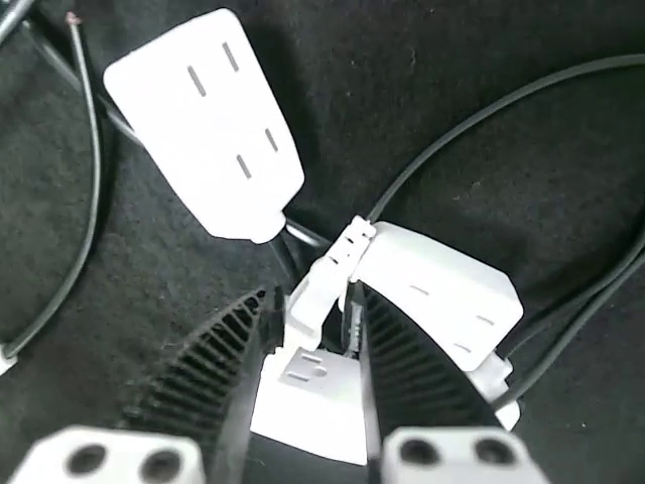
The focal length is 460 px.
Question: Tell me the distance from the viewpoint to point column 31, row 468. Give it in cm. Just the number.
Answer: 7.0

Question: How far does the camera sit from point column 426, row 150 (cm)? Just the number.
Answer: 13.1

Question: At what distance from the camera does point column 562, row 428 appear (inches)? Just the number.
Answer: 7.3

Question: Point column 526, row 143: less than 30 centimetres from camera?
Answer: Yes.

